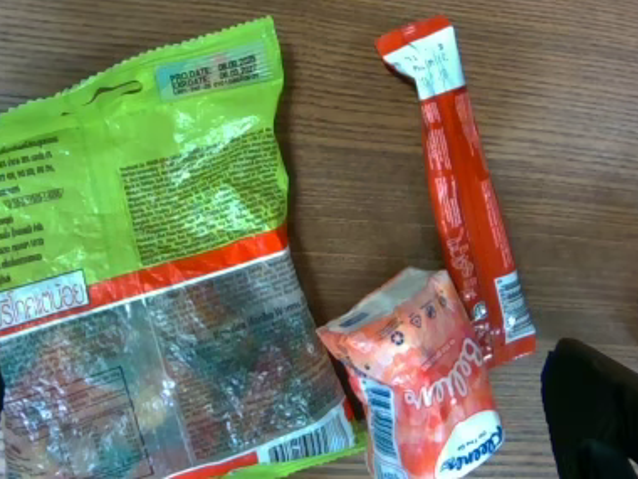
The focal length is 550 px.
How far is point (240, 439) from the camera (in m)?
0.194
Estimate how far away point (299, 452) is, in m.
0.202
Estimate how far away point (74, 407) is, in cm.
18.2
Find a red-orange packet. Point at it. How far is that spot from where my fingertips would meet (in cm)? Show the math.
Where the fingertips would meet: pixel (270, 370), depth ≈ 9.5 cm
Red-orange packet: pixel (417, 47), depth ≈ 22.1 cm
Forward = object depth − fingertip depth = 22.1 − 9.5 = 12.6 cm
Right of the fingertips ≈ 5.8 cm
Down from the fingertips ≈ -8.6 cm
Total distance = √(forward² + right² + down²) = √(12.6² + 5.8² + (-8.6)²) = 16.3 cm
